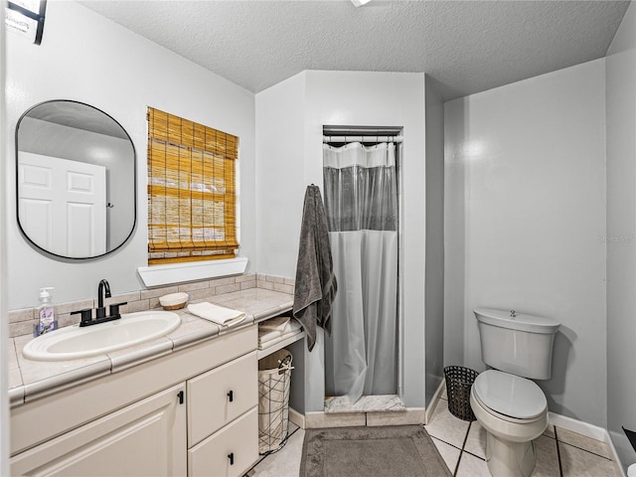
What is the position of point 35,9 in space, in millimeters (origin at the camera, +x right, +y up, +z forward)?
(-860, 697, 857)

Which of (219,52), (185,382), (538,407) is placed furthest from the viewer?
(219,52)

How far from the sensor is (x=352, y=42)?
165 cm

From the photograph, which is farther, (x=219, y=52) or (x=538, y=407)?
(x=219, y=52)

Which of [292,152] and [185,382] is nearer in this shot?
[185,382]

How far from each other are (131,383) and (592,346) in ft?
8.71

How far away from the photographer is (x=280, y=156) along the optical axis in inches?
82.4

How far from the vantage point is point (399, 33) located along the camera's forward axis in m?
1.58

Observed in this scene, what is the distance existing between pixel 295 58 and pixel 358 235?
4.03ft

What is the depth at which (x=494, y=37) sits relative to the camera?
161 cm

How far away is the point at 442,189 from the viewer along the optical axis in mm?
2340

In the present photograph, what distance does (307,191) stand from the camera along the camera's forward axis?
1.87m

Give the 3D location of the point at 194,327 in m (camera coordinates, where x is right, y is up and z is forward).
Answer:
(-0.58, -0.42, 1.32)

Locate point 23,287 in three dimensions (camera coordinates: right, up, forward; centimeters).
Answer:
(-129, -22, 123)

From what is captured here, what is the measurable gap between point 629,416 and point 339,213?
1893mm

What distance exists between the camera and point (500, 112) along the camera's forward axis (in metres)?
2.17

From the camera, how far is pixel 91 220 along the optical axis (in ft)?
4.72

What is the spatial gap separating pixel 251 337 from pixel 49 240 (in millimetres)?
1051

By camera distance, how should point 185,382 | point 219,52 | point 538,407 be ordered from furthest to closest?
point 219,52 > point 538,407 > point 185,382

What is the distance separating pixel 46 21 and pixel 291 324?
1.97 meters

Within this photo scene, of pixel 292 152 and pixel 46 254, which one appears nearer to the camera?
pixel 46 254

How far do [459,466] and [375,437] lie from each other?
1.61 feet

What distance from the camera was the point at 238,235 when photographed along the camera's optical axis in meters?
2.17
